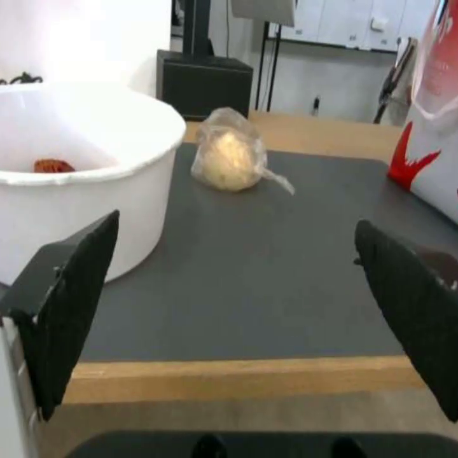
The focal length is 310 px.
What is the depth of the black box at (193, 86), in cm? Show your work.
Actual size ≈ 20.9 cm
Edge pixels: (156, 83), (250, 93)
Apparent size = √((250 − 156)² + (93 − 83)²) = 95 px
Depth = focal length × actual size ÷ apparent size = 310 × 20.9 ÷ 95 = 68.2 cm
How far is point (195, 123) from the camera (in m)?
0.68
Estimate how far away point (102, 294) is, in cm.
27.6
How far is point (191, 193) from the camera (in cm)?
43.3
